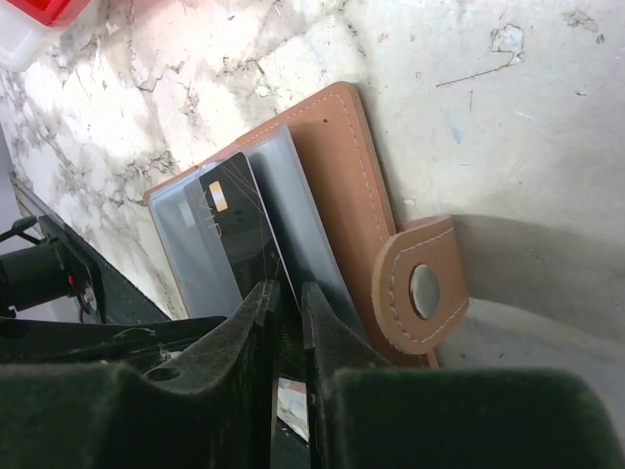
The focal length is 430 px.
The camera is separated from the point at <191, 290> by 8.0 in.
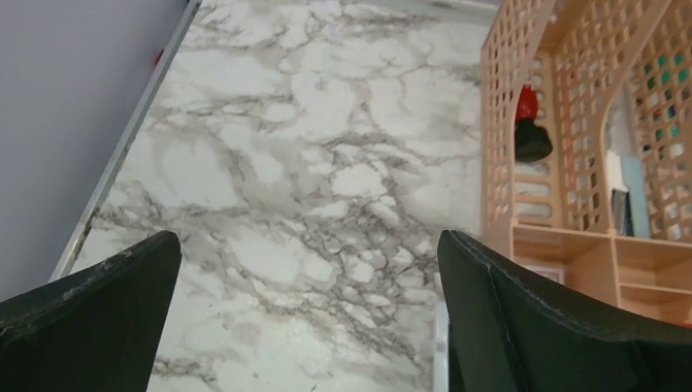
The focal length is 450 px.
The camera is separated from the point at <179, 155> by 19.7 in.
